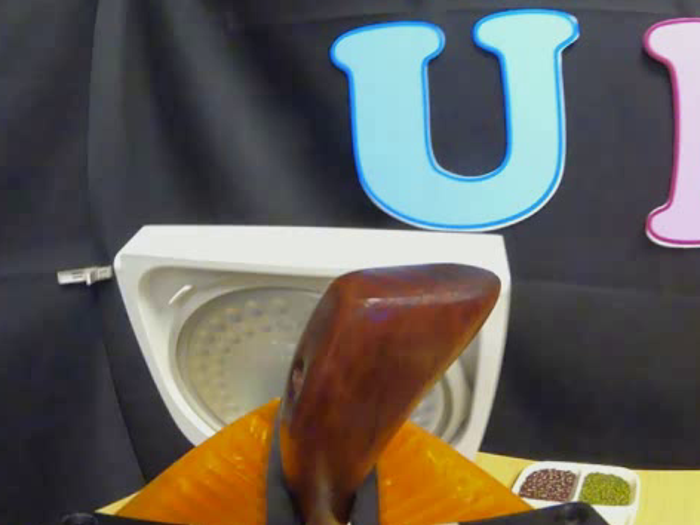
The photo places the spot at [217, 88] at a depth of 71.4 cm.
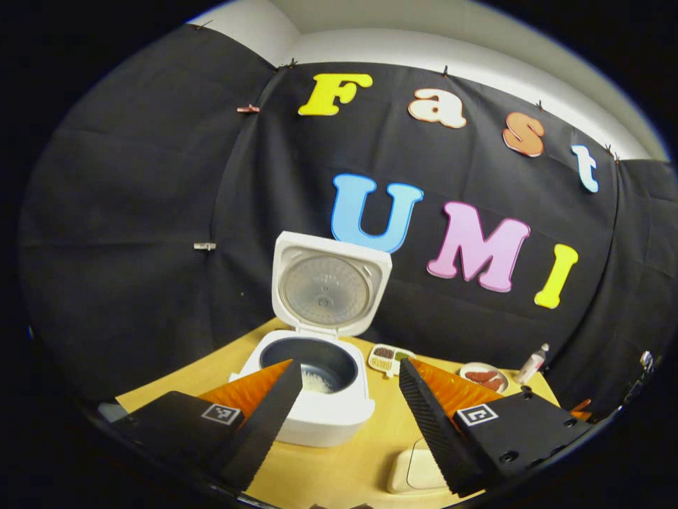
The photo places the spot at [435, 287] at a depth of 74.4 cm.
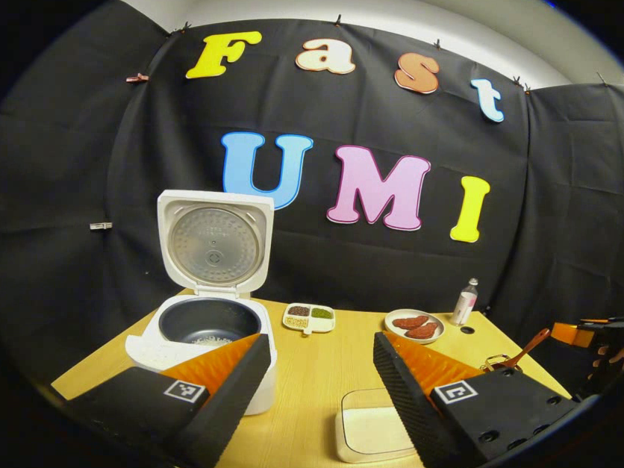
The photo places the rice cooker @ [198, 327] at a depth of 45.8 cm.
